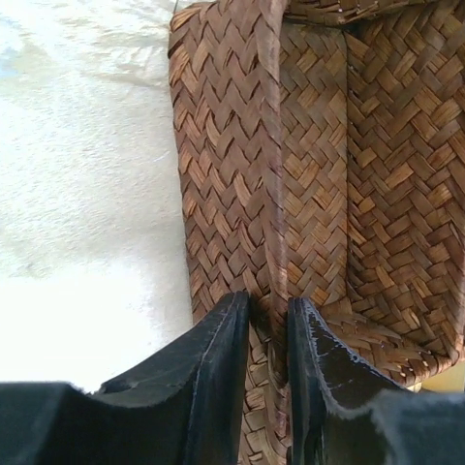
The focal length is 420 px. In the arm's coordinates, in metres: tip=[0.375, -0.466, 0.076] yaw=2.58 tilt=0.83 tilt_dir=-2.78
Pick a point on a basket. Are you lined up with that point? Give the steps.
Basket: at (385, 120)
Spot straight below the gripper: (208, 266)
Offset right in the image ≈ 0.078 m
Offset up in the image ≈ 0.067 m
Image right, in the arm's axes = (cos(yaw), sin(yaw)) = (cos(2.58), sin(2.58)) = (-0.846, 0.533)
Image up, in the arm's axes = (-sin(yaw), cos(yaw)) = (-0.533, -0.846)
Move = offset right × image right + offset up × image up = 0.078 × (-0.846, 0.533) + 0.067 × (-0.533, -0.846) = (-0.102, -0.015) m
New position = tip + move = (0.375, -0.466) + (-0.102, -0.015) = (0.273, -0.481) m
Length of the move = √((-0.102)² + (-0.015)²) = 0.103 m
Lined up (within 0.02 m)? 0.103 ≥ 0.02, so no
